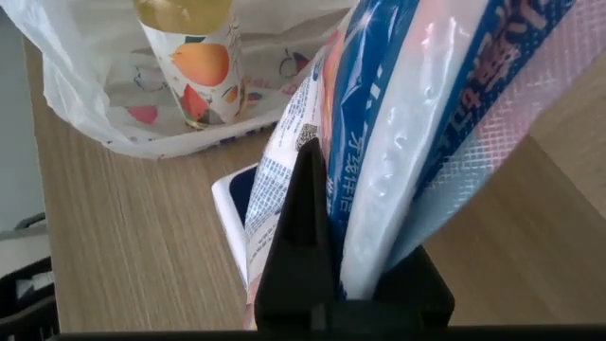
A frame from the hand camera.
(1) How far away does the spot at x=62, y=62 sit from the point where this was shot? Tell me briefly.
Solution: Estimated at 207 mm.
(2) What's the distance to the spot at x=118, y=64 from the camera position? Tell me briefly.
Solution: Looks like 323 mm.
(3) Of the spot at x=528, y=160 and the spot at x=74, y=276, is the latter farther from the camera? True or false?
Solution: False
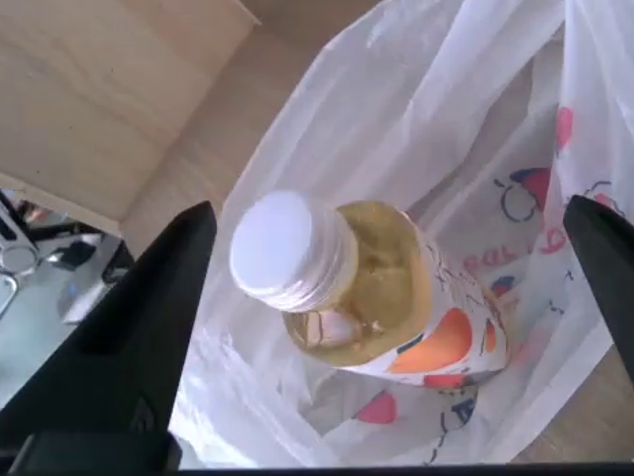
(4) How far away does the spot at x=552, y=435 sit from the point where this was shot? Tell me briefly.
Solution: Estimated at 246 mm.
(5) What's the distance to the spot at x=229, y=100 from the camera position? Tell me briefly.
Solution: Looks like 596 mm.
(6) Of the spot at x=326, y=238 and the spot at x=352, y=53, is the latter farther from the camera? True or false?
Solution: True
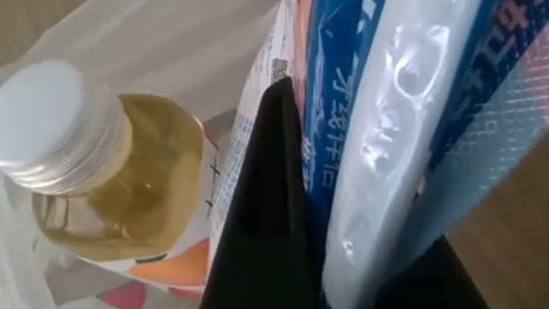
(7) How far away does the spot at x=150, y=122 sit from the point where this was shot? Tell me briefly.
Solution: Estimated at 169 mm.
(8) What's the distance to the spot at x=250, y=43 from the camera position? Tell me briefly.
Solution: Looks like 344 mm.
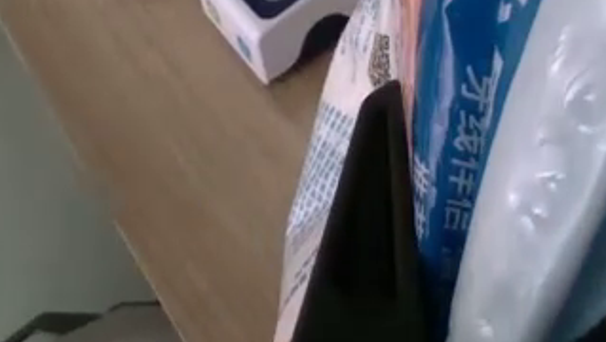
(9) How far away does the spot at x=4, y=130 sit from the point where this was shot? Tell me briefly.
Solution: Estimated at 1467 mm.
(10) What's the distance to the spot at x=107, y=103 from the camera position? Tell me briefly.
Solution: Looks like 503 mm.
